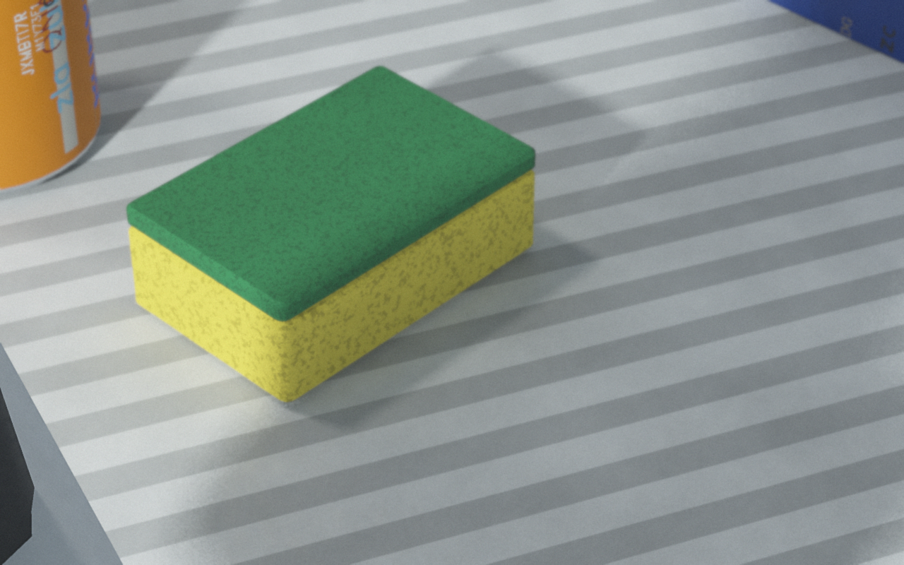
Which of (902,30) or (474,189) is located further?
(902,30)

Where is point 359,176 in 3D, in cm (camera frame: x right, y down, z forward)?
(-2.3, -2.6, 57.6)

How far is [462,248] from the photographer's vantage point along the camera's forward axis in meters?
0.58

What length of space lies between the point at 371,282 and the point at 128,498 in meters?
0.08

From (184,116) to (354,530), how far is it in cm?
17.3

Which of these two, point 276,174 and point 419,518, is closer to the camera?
point 419,518

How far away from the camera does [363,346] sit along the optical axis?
56.7 cm

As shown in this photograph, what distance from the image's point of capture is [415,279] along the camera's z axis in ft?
1.87

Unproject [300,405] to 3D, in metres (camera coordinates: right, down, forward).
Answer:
(-0.036, 0.030, 0.557)

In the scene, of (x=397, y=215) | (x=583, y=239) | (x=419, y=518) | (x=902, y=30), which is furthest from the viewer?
(x=902, y=30)

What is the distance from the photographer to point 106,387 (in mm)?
562

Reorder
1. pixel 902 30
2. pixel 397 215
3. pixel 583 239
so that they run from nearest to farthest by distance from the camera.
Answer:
1. pixel 397 215
2. pixel 583 239
3. pixel 902 30

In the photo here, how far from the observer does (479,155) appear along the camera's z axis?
22.95 inches

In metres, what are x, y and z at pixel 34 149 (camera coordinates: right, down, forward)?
(-0.110, -0.035, 0.615)

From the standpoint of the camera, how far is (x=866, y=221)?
0.61 m

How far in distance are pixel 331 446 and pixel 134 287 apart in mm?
73

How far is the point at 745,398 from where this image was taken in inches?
22.01

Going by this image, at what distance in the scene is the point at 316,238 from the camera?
0.56 m

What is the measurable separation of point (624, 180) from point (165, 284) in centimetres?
13.4

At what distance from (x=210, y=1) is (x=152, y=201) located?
148 mm

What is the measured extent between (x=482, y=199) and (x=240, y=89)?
116mm

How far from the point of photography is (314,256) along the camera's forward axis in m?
0.55
